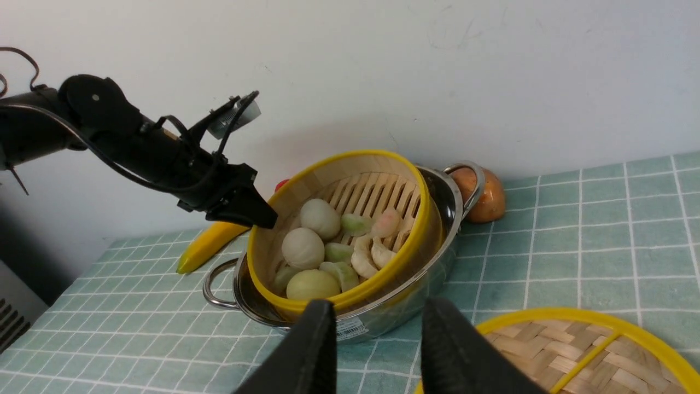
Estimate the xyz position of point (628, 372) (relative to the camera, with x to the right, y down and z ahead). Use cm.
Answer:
(19.6, 12.2, 36.4)

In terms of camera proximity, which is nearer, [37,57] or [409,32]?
[409,32]

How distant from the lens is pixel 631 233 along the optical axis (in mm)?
497

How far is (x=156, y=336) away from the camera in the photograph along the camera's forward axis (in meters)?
0.675

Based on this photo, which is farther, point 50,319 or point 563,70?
point 50,319

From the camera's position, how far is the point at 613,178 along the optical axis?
57.5 centimetres

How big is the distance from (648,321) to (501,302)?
0.417ft

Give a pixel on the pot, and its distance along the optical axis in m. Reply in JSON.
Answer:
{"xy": [381, 317], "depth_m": 0.480}

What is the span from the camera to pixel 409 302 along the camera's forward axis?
0.486 m

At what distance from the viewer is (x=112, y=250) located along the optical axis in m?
0.987

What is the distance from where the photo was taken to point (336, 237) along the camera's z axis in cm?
59.4

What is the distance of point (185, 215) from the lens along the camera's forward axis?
2.983 ft

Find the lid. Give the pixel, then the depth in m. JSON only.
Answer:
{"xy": [591, 349], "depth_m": 0.386}

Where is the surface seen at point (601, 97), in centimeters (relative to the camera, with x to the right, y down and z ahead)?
(27.0, -12.2, 55.9)

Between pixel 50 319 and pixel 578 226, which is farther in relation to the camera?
pixel 50 319

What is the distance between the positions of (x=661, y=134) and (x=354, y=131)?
370 mm

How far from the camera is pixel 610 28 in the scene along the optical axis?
1.682 ft

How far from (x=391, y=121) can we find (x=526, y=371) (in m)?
0.375

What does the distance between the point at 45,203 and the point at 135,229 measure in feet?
0.713
